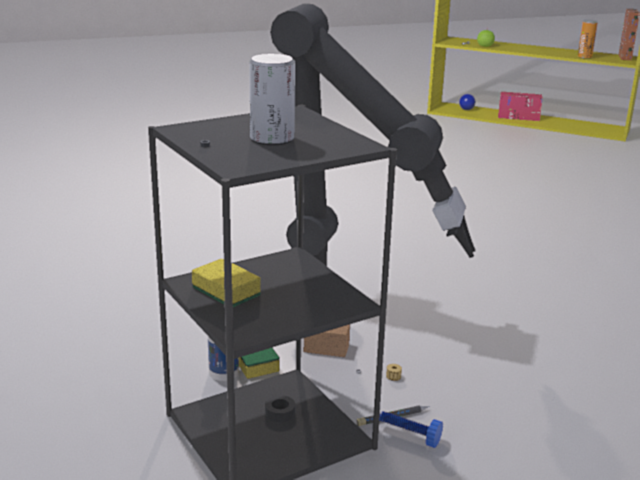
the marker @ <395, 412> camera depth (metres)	1.5
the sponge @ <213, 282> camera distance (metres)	1.3
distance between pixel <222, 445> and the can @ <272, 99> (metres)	0.6
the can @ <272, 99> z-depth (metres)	1.2
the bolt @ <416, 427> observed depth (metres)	1.5
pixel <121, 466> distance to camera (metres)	1.4
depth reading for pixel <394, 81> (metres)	3.9
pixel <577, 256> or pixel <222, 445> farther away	pixel <577, 256>
